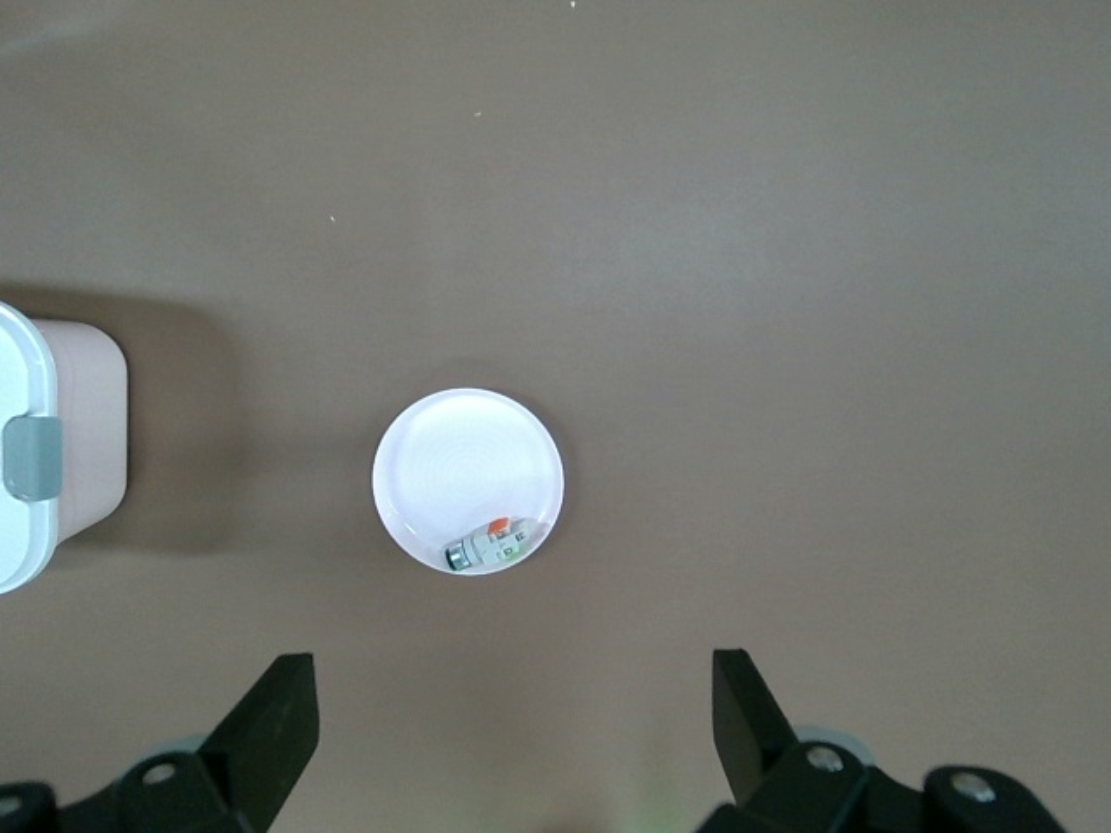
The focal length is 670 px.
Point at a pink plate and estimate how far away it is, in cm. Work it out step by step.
Position in the image: (452, 462)
Opposite edges: (372, 482), (563, 482)
Size in pixels = 563 - 372 = 191 px
Physical size ≈ 18.4 cm
Distance = focal length · physical size / size in pixels = 670 · 18.4 / 191 = 64.5 cm
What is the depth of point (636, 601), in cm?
68.0
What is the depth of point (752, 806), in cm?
9.3
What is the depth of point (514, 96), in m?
0.613
